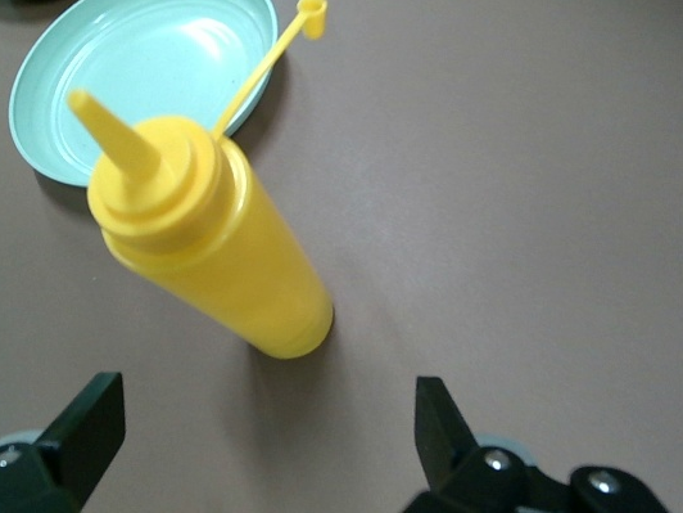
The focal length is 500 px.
the yellow squeeze bottle at pixel [182, 210] lateral offset relative to the gripper: Left 0.02 m
fingertip-to-mint-green plate at pixel [168, 37] displacement: Left 0.09 m, then up 0.16 m, then forward 0.23 m
the yellow squeeze bottle at pixel [182, 210] depth (from camera): 0.12 m
